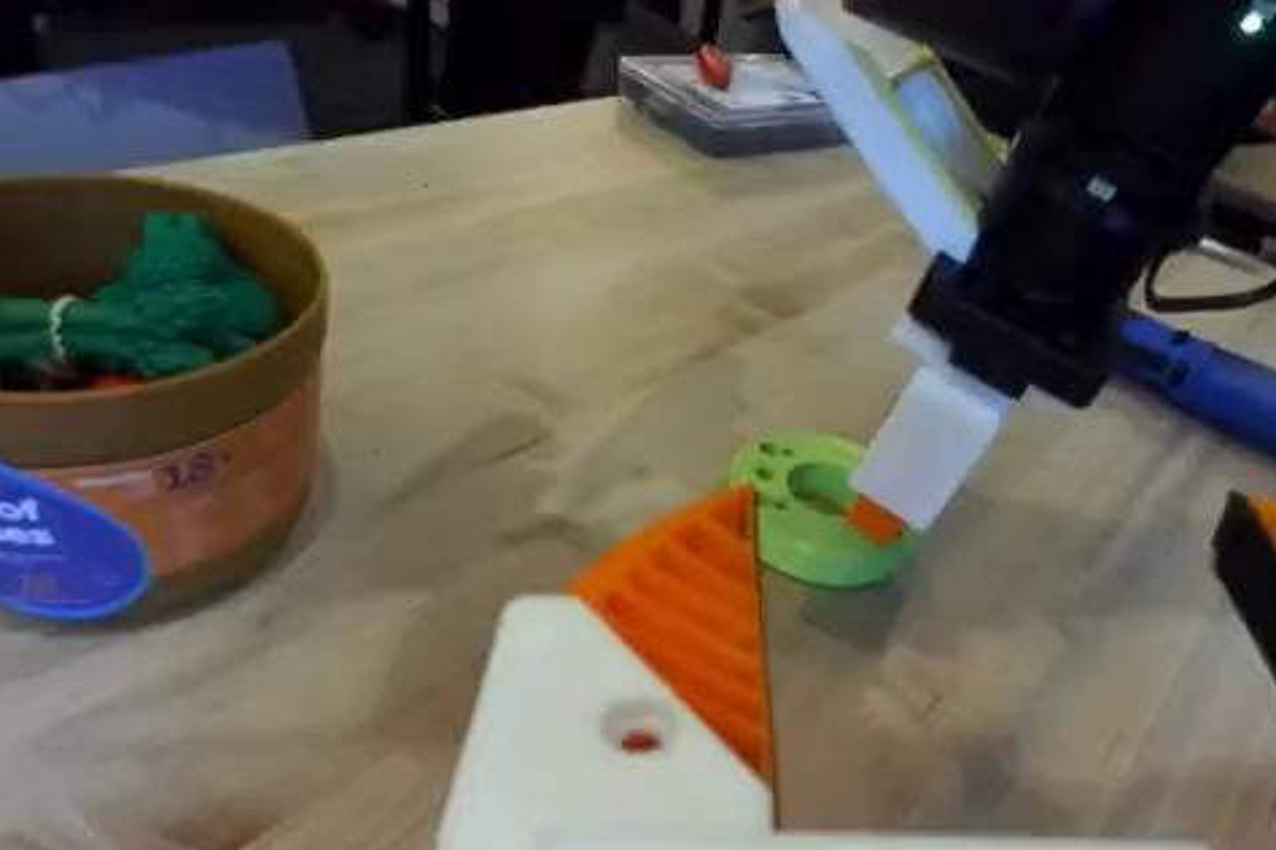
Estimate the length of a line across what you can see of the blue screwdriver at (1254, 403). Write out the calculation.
Actual size ≈ 4.7 cm
Opposite edges: (1239, 440), (1269, 368)
Apparent size = √((1269 - 1239)² + (440 - 368)²) = 78 px
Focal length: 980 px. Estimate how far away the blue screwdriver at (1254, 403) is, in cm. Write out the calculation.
Distance from the camera = focal length · actual size / apparent size = 980 · 4.7 / 78 = 59.1 cm
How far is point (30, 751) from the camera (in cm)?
28.1
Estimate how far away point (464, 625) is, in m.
0.354
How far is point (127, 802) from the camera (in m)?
0.276
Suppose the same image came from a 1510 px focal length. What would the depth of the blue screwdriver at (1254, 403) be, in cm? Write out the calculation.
Distance from the camera = focal length · actual size / apparent size = 1510 · 4.7 / 78 = 91.0 cm
